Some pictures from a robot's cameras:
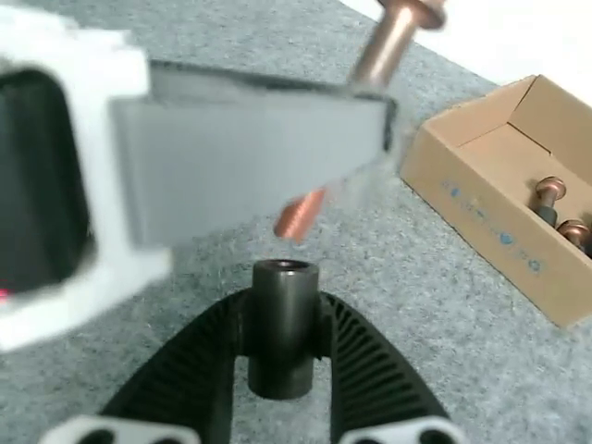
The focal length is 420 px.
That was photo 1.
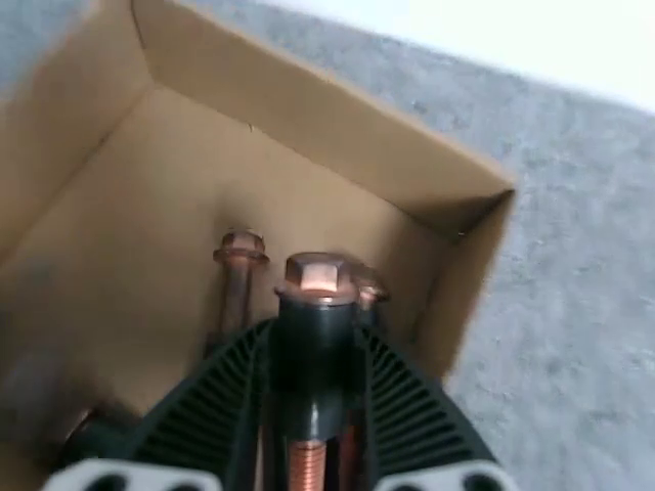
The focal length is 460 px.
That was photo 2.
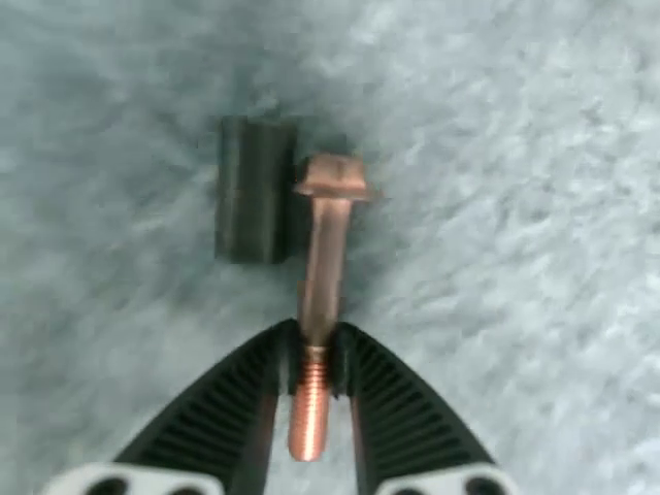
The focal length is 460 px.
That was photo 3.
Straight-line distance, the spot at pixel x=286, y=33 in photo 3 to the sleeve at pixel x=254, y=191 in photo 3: 4.2 centimetres.
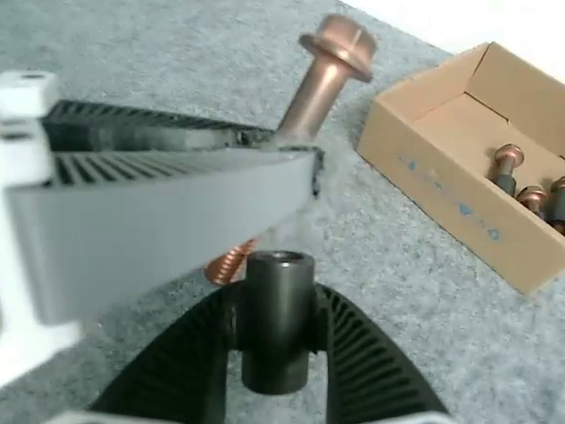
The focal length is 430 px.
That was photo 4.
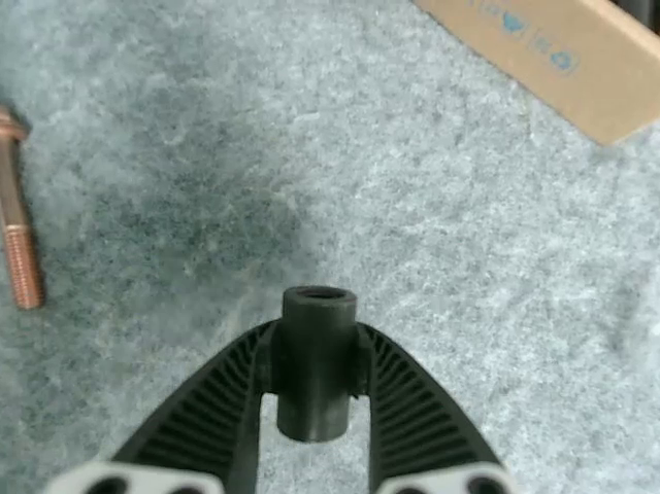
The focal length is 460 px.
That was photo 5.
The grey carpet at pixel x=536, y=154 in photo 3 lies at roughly 12.1 centimetres from the camera.
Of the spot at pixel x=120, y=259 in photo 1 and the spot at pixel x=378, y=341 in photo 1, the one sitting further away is the spot at pixel x=378, y=341 in photo 1.
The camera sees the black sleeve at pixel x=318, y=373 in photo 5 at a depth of 11.2 centimetres.
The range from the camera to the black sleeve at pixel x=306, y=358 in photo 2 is 11.3 centimetres.
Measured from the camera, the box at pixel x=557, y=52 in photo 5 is 16.7 centimetres away.
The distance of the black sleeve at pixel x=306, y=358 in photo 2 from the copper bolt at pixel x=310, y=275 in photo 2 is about 2.0 centimetres.
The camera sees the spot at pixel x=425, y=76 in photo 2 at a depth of 23.7 centimetres.
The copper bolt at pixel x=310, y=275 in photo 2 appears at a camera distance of 11.3 centimetres.
